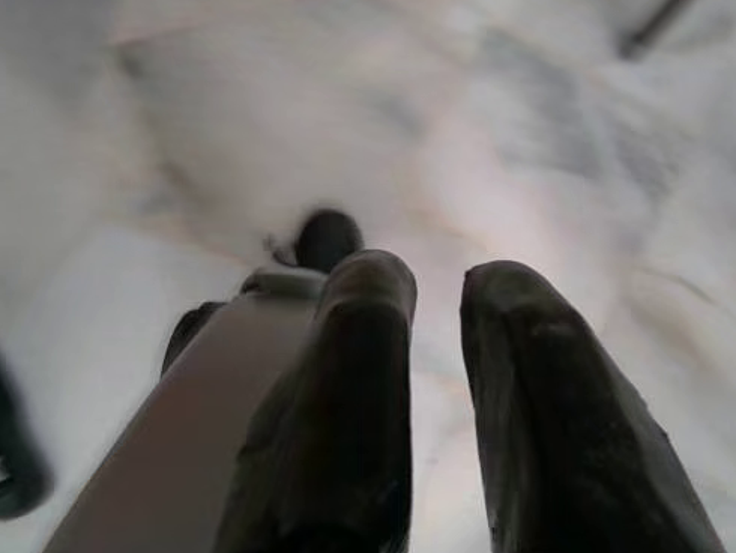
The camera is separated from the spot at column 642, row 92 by 62.9 cm.
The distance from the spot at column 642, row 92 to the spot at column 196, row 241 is 49.7 cm.
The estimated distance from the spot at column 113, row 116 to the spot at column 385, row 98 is 26.8 cm.
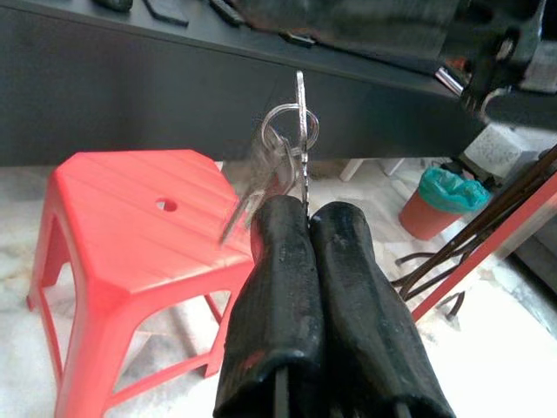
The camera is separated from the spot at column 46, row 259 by 60.2 cm.
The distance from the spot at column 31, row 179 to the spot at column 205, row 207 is 72.4 cm.
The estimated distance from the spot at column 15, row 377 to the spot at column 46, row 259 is 26.9 cm.
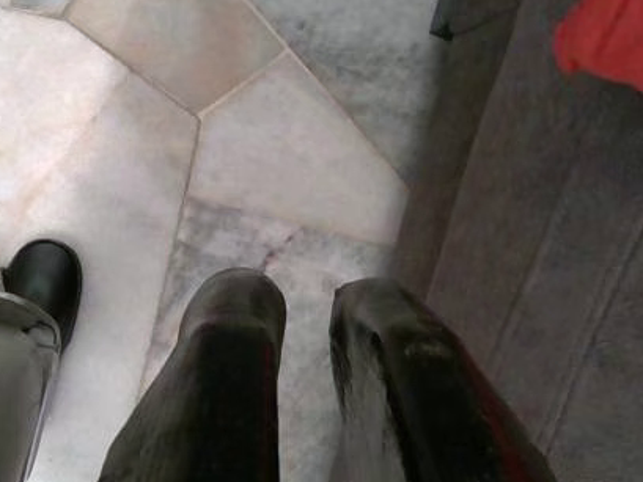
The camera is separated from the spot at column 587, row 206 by 28.2 cm.
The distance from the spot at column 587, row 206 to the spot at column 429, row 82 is 43.8 cm.
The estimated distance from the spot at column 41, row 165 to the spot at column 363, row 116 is 33.2 cm.
